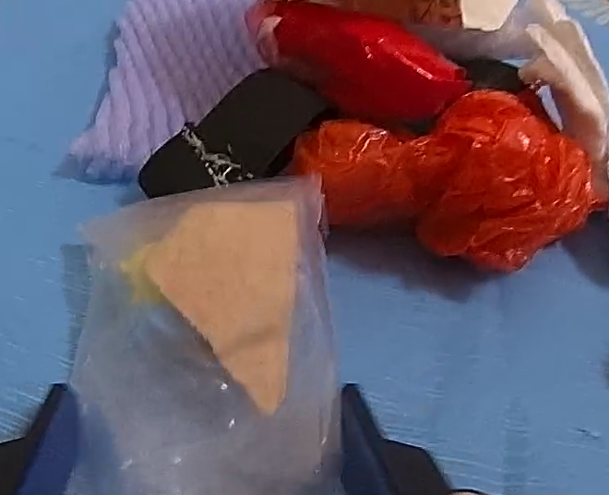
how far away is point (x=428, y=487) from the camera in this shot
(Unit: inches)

3.3 in.

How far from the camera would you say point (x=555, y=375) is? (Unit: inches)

6.0 in.

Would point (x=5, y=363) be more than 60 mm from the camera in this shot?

Yes.

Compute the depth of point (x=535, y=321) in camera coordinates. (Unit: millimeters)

167 mm.

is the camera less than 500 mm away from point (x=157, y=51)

Yes.

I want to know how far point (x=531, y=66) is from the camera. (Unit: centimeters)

21.4 cm.

